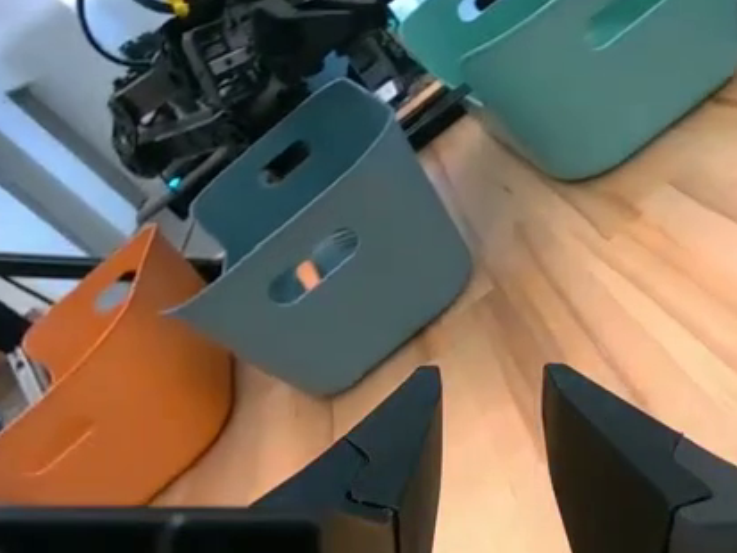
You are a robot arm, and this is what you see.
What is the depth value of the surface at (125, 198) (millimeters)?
5570 mm
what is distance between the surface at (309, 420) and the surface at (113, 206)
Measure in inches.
221.7 in
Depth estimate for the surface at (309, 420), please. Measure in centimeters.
39.6 cm
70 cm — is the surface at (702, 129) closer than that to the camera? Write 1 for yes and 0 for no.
1
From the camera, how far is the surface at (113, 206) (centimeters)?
551.9 cm
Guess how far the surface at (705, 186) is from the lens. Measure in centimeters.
30.0 cm
